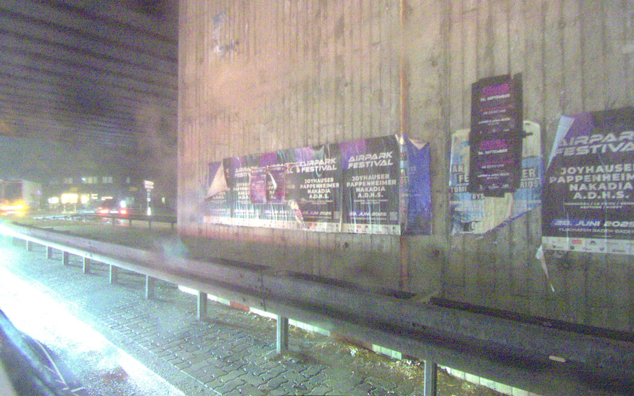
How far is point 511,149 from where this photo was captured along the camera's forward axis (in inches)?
87.9

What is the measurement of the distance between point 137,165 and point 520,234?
116ft

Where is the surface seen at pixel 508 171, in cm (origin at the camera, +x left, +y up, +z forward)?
(-133, 17, 224)

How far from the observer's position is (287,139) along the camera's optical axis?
361cm

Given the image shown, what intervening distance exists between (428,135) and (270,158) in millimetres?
1782

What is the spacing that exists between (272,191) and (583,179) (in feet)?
8.87

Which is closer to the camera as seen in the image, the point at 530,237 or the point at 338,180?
the point at 530,237

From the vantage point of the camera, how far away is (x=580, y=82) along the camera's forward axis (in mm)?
2039

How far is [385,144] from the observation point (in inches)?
112

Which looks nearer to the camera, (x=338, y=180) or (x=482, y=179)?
(x=482, y=179)

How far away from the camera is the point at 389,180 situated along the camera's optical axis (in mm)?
2827

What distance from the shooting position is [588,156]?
1.96 metres

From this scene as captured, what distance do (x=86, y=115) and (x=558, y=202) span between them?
53.5ft

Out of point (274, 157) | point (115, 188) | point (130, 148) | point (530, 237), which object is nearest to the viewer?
point (530, 237)

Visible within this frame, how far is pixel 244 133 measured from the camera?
4033 mm

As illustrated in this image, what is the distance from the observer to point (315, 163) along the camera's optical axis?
10.9ft

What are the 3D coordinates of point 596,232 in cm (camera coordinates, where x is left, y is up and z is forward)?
(-170, -20, 197)

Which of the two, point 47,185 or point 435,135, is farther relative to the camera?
point 47,185

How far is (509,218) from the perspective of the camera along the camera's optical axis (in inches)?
88.6

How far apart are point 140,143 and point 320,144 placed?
1966 centimetres

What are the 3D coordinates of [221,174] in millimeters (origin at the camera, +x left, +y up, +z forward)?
(1183, 289, 4294)

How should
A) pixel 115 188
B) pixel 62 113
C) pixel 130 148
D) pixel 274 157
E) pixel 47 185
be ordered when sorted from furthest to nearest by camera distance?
pixel 47 185 > pixel 115 188 > pixel 130 148 > pixel 62 113 > pixel 274 157

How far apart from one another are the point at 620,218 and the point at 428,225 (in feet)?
3.70
